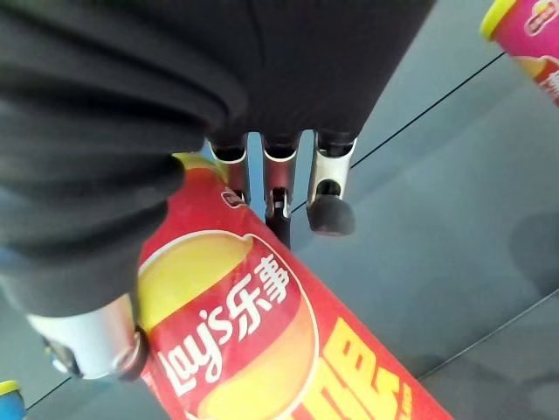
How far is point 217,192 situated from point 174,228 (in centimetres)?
2.2

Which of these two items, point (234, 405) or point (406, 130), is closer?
point (234, 405)

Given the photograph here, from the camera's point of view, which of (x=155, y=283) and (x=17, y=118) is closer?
(x=17, y=118)

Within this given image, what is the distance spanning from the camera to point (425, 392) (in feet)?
0.294

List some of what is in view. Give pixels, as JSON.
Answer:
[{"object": "red can", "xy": [261, 332]}]

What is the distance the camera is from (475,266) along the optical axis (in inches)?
10.69

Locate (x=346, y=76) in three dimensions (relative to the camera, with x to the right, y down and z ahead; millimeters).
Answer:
(21, -38, 72)

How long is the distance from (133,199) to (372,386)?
3.33 inches

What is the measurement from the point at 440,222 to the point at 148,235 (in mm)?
294

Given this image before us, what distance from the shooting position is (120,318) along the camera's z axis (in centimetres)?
7.4

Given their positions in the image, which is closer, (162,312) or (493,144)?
(162,312)

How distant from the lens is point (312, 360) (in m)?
0.082

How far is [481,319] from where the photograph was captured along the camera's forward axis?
270 millimetres

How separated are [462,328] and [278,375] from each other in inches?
10.99

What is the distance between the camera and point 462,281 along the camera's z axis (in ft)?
0.900

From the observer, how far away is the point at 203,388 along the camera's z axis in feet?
0.269

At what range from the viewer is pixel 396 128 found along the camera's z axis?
11.35 inches

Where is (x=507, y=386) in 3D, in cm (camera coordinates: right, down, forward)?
(18.7, 12.6, 21.1)
